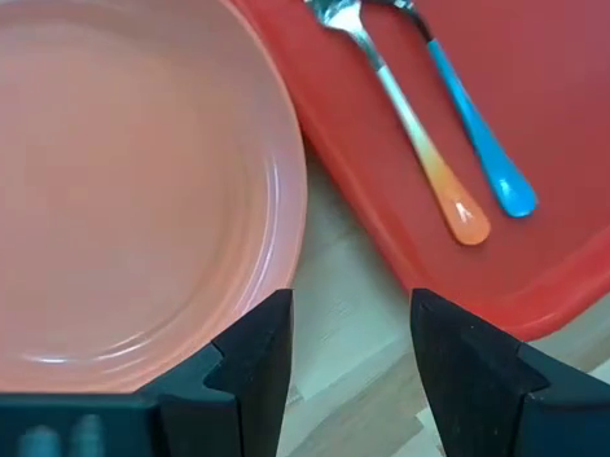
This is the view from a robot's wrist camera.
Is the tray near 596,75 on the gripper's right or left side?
right
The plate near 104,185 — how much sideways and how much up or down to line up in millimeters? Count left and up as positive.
(123, 6)
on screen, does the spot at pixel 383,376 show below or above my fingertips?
below
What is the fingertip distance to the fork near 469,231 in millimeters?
152
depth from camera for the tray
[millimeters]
251
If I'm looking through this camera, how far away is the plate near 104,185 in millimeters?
219
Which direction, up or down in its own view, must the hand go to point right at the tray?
up
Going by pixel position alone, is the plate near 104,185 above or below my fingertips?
above
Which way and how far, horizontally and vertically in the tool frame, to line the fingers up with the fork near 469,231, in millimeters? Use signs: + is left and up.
(-75, -23)
